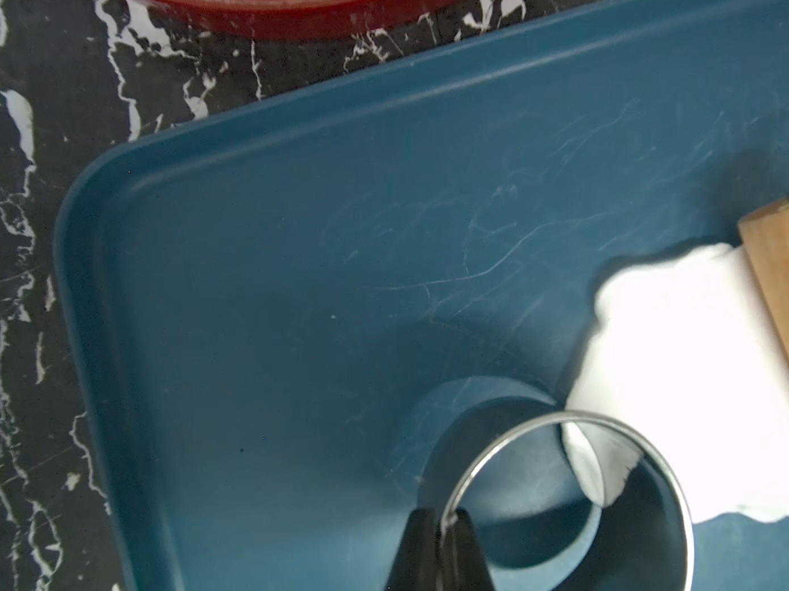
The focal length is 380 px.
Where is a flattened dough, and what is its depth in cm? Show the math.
Position in the image: (685, 383)
Edges: (630, 266), (727, 513)
Apparent span = √((727 - 630)² + (513 - 266)²) = 265 px
True span ≈ 8.9 cm
Distance from the camera = focal length · true span / apparent span = 380 · 8.9 / 265 = 12.8 cm
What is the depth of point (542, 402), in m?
0.138
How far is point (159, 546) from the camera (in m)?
0.138
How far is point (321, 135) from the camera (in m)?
0.141
